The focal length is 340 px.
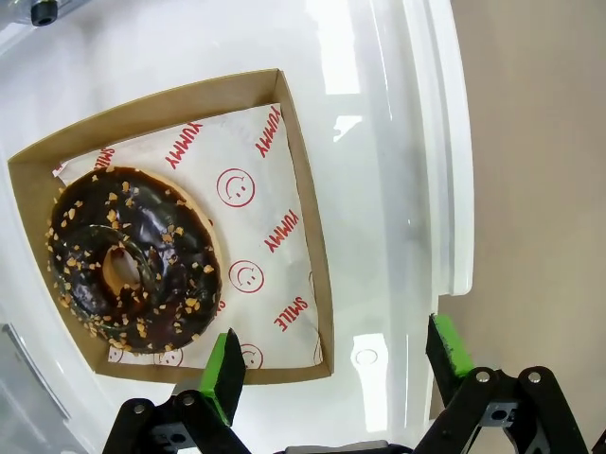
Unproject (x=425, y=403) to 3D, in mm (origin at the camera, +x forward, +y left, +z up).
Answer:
(176, -73, -102)

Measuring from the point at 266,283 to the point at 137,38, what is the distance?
0.13m

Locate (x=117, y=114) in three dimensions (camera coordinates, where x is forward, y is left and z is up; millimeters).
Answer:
(121, 76, 48)

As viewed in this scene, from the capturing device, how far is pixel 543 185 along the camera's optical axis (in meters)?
0.15

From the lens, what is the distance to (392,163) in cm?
13.9

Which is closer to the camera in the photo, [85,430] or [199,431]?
[199,431]

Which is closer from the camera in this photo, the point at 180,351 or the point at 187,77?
the point at 187,77

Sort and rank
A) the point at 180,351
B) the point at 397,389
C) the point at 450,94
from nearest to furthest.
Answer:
the point at 450,94, the point at 180,351, the point at 397,389

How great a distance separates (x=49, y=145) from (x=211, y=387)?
0.13 m

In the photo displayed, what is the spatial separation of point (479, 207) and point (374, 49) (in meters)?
0.09

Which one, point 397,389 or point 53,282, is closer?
point 53,282

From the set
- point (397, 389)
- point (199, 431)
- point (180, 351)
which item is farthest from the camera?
point (397, 389)

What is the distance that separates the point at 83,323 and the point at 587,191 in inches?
11.16

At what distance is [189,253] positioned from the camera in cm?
13.5

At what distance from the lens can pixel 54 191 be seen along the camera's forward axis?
0.14 metres

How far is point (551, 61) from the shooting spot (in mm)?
126

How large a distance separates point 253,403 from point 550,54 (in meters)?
0.27

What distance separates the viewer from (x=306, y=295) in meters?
0.16

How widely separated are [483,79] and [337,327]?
5.61 inches

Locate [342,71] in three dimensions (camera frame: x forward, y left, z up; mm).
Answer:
(128, -16, 65)

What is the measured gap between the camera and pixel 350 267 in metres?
0.16

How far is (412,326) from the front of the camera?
6.45 inches

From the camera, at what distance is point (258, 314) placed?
165 millimetres
